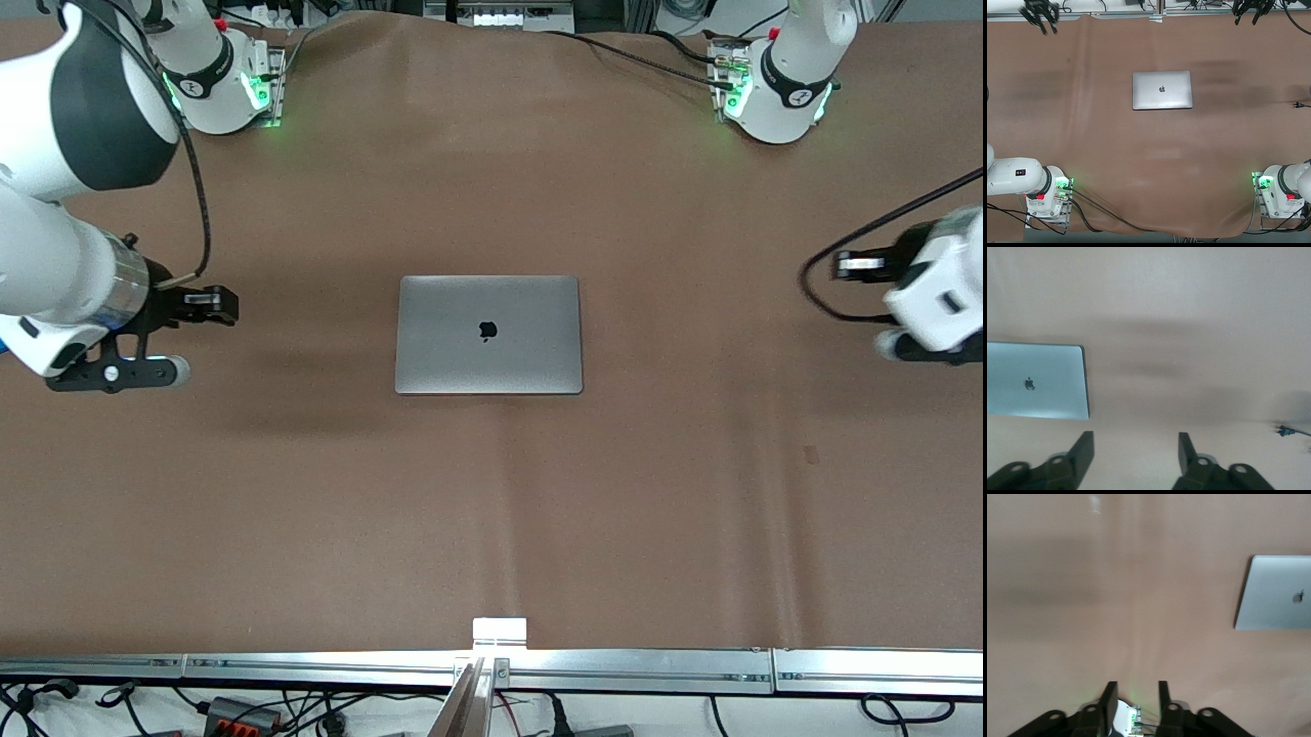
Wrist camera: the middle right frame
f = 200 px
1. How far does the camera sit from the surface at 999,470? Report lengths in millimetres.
Close to 100 mm.
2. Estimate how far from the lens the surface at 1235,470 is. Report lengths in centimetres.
I'd say 10.1 cm.
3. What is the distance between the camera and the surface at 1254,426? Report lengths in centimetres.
The surface at 1254,426 sits about 53.7 cm away.
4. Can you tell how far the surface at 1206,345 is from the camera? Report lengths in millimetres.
It's 467 mm away.
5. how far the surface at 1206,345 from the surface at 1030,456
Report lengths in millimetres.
Around 631 mm.
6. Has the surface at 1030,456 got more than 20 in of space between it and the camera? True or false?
true
